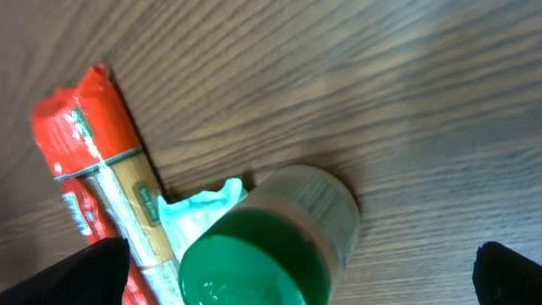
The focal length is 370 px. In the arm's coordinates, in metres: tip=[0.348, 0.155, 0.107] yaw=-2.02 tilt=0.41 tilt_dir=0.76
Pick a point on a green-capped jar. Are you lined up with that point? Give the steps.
Green-capped jar: pixel (263, 265)
Spot straight below the gripper: (382, 132)
Error right in the image ~ -0.026 m
Error up in the image ~ -0.030 m
Image right, in the arm's axes = (cos(yaw), sin(yaw)) = (cos(-2.02), sin(-2.02)) = (-0.434, -0.901)
Image up, in the arm's axes = (-sin(yaw), cos(yaw)) = (0.901, -0.434)
Move = error right * image right + error up * image up = -0.026 * (-0.434, -0.901) + (-0.030) * (0.901, -0.434) = (-0.016, 0.036) m
Target = tip + move = (0.348, 0.155) + (-0.016, 0.036) = (0.332, 0.191) m
Distance to move = sqrt((-0.016)**2 + 0.036**2) = 0.039 m
Lined up (within 0.02 m)? 0.039 >= 0.02, so no
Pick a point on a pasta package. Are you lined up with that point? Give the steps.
Pasta package: pixel (83, 129)
Spot straight below the gripper: (382, 132)
Error right in the image ~ -0.197 m
Error up in the image ~ -0.014 m
Image right, in the arm's axes = (cos(yaw), sin(yaw)) = (cos(-2.02), sin(-2.02)) = (-0.434, -0.901)
Image up, in the arm's axes = (-sin(yaw), cos(yaw)) = (0.901, -0.434)
Move = error right * image right + error up * image up = -0.197 * (-0.434, -0.901) + (-0.014) * (0.901, -0.434) = (0.073, 0.184) m
Target = tip + move = (0.348, 0.155) + (0.073, 0.184) = (0.421, 0.339) m
Distance to move = sqrt(0.073**2 + 0.184**2) = 0.198 m
Lined up (within 0.02 m)? 0.198 >= 0.02, so no
